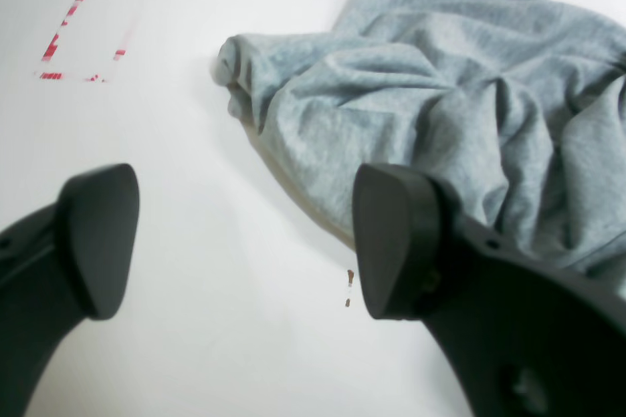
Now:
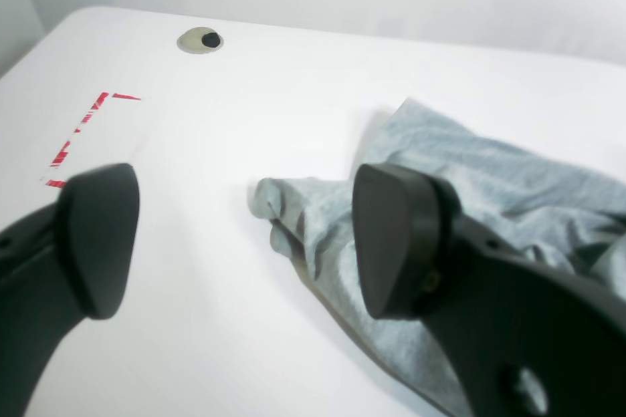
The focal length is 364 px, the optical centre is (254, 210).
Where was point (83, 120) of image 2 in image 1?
[69, 12]
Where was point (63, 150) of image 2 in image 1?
[52, 43]
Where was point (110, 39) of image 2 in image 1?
out of view
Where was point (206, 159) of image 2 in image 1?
[196, 36]
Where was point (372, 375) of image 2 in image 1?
hidden
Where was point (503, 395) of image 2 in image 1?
on the gripper
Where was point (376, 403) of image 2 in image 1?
hidden
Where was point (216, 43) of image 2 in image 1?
out of view
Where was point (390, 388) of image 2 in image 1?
hidden
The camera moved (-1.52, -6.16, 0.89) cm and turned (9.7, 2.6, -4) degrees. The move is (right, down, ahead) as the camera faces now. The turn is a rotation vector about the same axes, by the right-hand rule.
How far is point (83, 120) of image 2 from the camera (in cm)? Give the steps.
Same point in image 1: (69, 12)
Lens distortion: small
Without the rotation = (69, 12) rotated by (-9.7, -2.6, 4) degrees = (74, 70)
Shift in y = 70 - 120 = -50 px
Pixels from centre = 70 - 210 = -140 px
Depth = (focal length * move down - pixels from centre * move ahead) / shift = (364 * (-6.16) - (-140) * 0.89) / (-50) = (-2242.24 - (-124.6)) / (-50) = -2117.64 / (-50) = 42.4 cm
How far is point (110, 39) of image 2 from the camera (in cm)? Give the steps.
Same point in image 1: out of view, so can't triangulate
Estimated depth: about 54.2 cm
